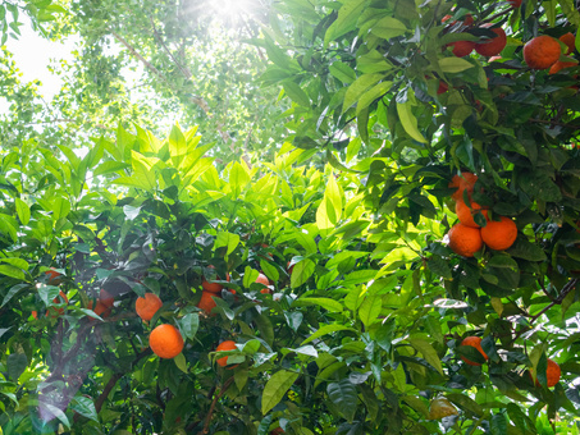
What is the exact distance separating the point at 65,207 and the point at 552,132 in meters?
1.16

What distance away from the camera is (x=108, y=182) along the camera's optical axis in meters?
1.89

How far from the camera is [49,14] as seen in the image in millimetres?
2953

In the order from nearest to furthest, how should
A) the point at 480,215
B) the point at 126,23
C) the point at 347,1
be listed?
1. the point at 347,1
2. the point at 480,215
3. the point at 126,23

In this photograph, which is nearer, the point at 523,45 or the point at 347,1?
the point at 347,1

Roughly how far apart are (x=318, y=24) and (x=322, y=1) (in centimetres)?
12

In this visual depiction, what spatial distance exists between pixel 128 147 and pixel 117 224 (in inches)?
8.5

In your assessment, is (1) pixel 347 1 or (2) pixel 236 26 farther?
(2) pixel 236 26

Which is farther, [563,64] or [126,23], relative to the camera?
[126,23]

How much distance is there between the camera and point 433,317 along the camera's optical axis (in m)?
1.65

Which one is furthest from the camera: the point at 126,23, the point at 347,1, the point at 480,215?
the point at 126,23

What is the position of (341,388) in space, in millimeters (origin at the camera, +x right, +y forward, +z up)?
(100, 1500, -367)

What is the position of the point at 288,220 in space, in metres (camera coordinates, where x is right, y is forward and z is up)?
(-0.01, 1.93, -0.01)

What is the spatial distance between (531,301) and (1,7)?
2.39 m

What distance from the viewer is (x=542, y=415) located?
9.26ft

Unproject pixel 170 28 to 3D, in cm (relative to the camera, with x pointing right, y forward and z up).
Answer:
(-133, 726, 213)

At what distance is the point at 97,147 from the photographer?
1.79 meters

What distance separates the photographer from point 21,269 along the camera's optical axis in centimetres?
164

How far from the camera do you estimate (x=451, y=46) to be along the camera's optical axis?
1.56m

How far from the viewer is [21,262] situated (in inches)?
63.7

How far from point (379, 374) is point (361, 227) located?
1.75 feet

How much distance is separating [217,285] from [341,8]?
0.77 metres

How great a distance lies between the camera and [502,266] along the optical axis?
154cm
